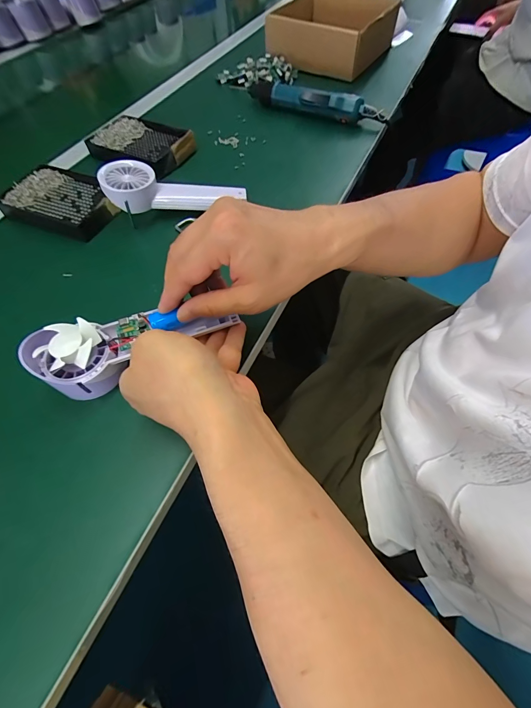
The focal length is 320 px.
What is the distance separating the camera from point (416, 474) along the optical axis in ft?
0.866

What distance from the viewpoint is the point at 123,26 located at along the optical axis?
0.883 m

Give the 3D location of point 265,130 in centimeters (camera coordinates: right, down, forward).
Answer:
(0.1, -36.1, 50.7)

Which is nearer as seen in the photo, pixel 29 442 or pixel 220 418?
pixel 220 418

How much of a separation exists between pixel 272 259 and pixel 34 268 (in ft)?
1.015

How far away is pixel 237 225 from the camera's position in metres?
0.214

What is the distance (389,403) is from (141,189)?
1.223ft

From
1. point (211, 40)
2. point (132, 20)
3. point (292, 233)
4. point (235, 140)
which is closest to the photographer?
point (292, 233)

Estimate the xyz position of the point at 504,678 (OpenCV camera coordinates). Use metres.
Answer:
(0.308, 0.415, 0.408)

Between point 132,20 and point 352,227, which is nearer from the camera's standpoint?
point 352,227

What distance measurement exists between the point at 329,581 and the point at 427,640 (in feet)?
0.173

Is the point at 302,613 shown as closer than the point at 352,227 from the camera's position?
Yes

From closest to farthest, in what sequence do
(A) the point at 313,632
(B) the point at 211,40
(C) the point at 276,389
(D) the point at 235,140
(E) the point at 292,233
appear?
1. (A) the point at 313,632
2. (E) the point at 292,233
3. (D) the point at 235,140
4. (C) the point at 276,389
5. (B) the point at 211,40

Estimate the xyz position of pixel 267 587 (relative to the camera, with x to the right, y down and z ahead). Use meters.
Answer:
(0.002, 0.115, 0.160)

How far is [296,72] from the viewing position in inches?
23.88

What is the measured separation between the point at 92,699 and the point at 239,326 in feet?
1.112

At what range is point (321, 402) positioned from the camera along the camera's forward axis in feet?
1.364

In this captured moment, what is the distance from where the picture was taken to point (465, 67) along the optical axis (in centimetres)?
98.2

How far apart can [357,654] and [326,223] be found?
0.258m

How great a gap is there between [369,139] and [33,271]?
0.509 metres

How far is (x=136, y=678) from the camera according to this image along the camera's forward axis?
0.299 meters

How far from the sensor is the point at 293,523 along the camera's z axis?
0.169m

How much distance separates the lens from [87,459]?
0.869 ft
